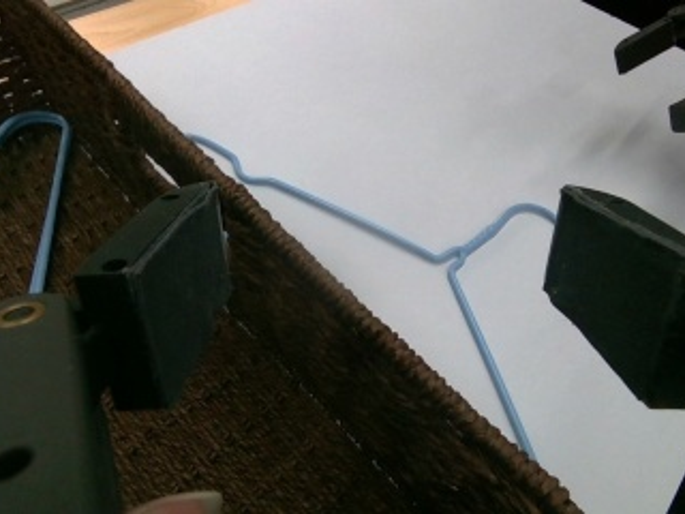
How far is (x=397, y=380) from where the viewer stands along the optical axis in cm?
13.9

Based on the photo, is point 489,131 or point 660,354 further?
point 489,131

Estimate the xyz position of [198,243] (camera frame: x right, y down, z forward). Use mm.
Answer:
(-29, -3, 96)

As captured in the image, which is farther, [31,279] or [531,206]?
[531,206]

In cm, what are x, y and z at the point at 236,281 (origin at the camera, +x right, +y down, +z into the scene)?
(-4.9, 1.1, 21.8)

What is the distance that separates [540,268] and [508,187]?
73 mm

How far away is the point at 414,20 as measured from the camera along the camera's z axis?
47.0 cm

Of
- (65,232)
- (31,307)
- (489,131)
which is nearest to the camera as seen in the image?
(31,307)

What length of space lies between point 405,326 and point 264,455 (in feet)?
0.338

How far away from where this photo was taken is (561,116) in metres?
0.399

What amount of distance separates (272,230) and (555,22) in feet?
1.612

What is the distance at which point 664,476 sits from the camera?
0.231 m

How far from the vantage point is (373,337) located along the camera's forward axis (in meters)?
0.137

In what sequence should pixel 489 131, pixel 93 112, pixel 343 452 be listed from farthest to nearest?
pixel 489 131
pixel 93 112
pixel 343 452

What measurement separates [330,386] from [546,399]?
5.15 inches

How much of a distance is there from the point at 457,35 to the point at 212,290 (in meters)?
0.449

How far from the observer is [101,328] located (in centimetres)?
7.5

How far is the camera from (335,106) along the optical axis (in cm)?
37.8

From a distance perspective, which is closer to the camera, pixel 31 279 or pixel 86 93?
pixel 86 93

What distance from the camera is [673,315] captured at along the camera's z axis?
2.87 inches

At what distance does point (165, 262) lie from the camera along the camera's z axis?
0.082 m

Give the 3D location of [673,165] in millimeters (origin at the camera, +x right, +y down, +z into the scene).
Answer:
(276, -76, 374)
